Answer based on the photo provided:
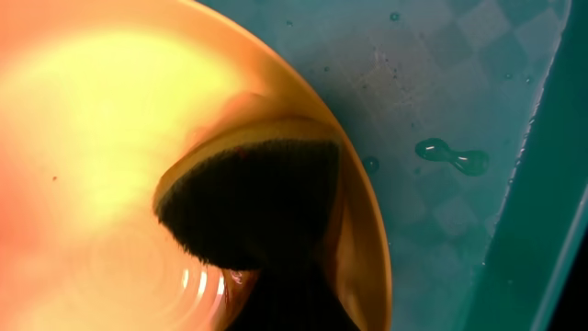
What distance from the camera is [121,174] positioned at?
109mm

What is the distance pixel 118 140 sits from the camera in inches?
4.21

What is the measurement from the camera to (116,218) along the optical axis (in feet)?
0.36

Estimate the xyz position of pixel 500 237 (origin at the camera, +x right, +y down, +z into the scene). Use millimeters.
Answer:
(71, 25, 101)

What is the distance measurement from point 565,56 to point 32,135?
0.18 metres

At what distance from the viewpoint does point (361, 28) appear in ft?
0.32

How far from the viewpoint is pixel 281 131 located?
0.10 metres

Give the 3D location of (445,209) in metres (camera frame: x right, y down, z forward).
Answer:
(0.053, 0.015, 0.103)

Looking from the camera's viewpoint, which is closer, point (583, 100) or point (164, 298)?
point (583, 100)

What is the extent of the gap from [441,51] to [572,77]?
0.122ft

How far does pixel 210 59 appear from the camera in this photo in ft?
0.33

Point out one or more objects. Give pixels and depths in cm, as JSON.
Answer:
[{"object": "dark sponge", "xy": [253, 202], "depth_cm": 9.9}, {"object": "plate", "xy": [101, 138], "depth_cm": 10.7}]

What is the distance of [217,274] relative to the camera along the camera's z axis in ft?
0.36

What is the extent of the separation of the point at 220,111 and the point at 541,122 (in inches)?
4.11

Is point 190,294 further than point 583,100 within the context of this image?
Yes

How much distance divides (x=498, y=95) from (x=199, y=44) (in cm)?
10.0

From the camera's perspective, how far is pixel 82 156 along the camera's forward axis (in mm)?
108
